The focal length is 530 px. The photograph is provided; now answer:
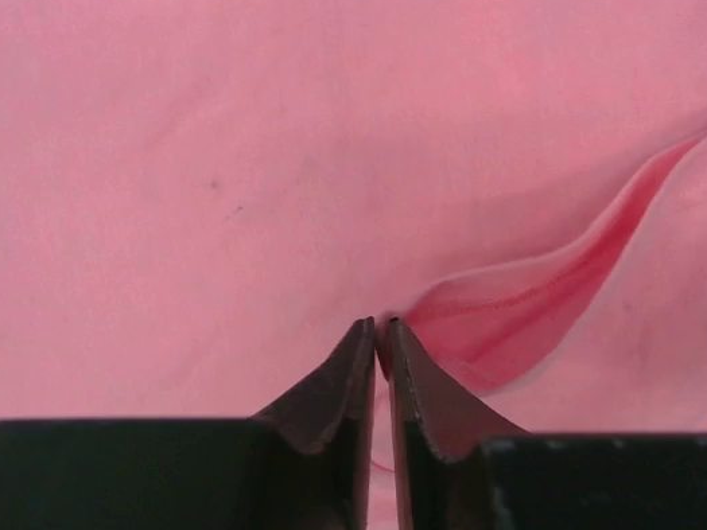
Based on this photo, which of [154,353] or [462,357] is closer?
[462,357]

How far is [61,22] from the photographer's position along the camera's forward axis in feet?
0.672

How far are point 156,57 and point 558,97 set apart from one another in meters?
0.143

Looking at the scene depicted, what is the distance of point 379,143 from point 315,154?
0.076 ft

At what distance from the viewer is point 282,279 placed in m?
0.202

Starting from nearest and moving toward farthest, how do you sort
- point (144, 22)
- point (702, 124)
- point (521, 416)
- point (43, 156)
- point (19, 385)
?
1. point (521, 416)
2. point (702, 124)
3. point (144, 22)
4. point (43, 156)
5. point (19, 385)

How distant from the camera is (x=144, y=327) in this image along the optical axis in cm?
22.1

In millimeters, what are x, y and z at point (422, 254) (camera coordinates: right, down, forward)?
(24, -4, 188)

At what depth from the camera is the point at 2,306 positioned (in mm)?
237

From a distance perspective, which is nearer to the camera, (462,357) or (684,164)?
(684,164)

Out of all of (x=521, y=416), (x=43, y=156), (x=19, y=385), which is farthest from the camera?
(x=19, y=385)

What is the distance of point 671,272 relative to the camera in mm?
168

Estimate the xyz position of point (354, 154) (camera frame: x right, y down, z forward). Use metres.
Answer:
(0.001, -0.039, 0.187)

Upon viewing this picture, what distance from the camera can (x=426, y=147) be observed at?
0.180 meters

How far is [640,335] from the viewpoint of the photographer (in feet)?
0.572

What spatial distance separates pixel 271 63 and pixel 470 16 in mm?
70

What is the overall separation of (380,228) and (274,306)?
0.052 m

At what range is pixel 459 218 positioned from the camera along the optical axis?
0.597ft

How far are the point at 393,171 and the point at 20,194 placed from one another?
155mm

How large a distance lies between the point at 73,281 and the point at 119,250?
0.027 m

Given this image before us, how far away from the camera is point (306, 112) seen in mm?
188

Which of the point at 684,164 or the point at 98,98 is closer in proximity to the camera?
the point at 684,164

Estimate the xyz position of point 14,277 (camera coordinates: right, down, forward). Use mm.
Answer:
(-144, 5, 233)
